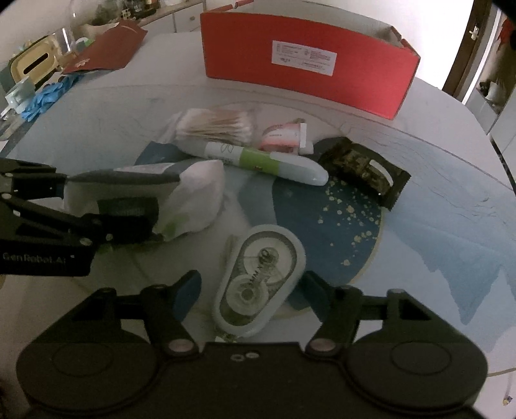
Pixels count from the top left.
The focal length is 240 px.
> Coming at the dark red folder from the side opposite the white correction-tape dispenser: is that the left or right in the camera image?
left
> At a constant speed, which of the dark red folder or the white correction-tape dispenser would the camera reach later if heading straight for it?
the dark red folder
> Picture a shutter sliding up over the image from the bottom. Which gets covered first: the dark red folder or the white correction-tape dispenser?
the white correction-tape dispenser
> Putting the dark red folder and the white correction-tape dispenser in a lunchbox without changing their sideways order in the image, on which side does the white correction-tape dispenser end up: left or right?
right
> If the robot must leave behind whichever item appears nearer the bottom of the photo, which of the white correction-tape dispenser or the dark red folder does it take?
the dark red folder
